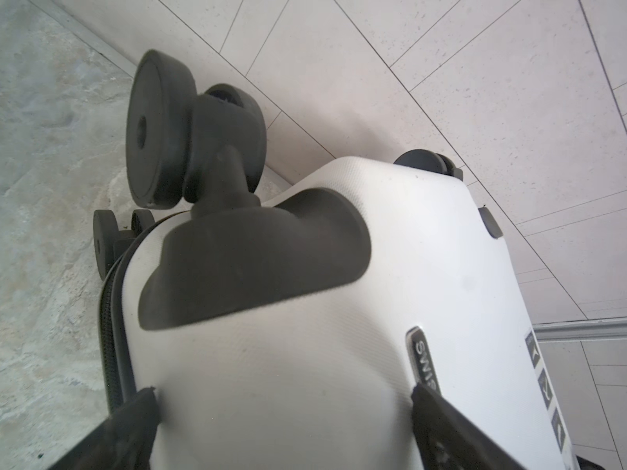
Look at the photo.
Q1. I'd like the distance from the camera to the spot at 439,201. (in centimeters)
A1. 17.4

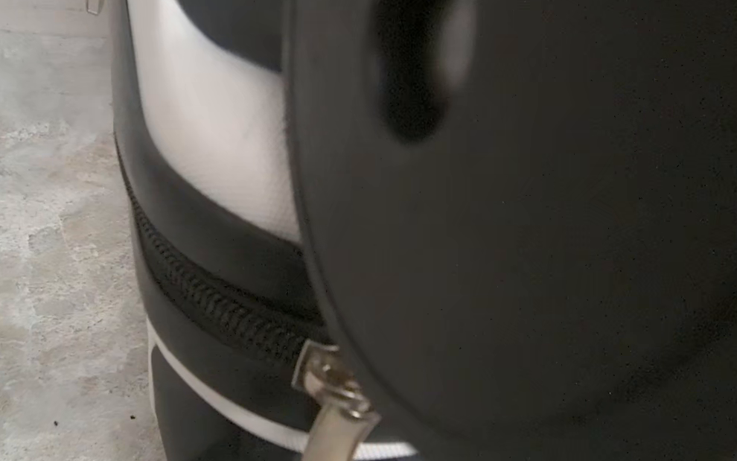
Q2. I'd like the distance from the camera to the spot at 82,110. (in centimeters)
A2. 33.3

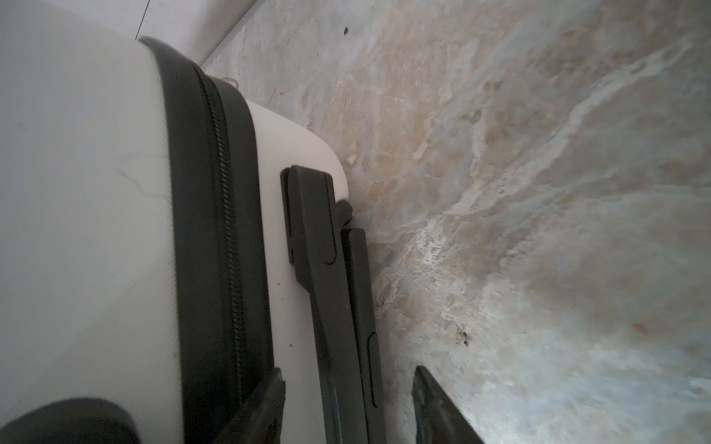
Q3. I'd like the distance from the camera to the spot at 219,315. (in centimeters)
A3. 9.0

